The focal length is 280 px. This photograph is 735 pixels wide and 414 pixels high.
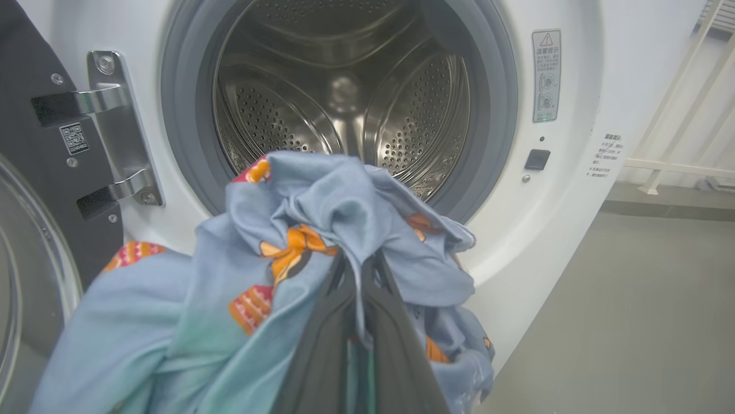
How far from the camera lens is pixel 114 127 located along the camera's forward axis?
222 millimetres

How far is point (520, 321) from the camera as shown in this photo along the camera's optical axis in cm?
40.3

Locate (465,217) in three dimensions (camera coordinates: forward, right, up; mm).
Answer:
(323, 116, -20)

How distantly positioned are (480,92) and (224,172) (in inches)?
10.74

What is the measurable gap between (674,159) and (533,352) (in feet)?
4.320

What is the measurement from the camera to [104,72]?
21.4 cm

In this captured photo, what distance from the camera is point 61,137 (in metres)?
0.181

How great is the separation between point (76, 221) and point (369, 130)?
0.458 meters

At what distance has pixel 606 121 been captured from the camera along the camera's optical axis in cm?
25.8

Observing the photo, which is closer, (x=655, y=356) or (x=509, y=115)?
(x=509, y=115)

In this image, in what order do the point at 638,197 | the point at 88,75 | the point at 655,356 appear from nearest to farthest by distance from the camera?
the point at 88,75, the point at 655,356, the point at 638,197

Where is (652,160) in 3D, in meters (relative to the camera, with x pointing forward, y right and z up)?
(1.206, 1.292, 0.178)

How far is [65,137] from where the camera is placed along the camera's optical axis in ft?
0.602

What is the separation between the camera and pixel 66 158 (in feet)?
0.610

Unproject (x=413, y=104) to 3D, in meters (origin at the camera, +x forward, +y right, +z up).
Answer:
(0.557, 0.097, 0.188)

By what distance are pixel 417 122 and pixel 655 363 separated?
29.53 inches

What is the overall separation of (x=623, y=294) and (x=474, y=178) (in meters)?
0.821

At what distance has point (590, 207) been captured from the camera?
12.14 inches

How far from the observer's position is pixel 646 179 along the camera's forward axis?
125.6 cm

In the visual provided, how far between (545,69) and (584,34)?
38 mm

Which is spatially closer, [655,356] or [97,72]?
[97,72]

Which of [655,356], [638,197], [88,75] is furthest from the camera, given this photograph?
[638,197]

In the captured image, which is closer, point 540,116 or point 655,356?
point 540,116
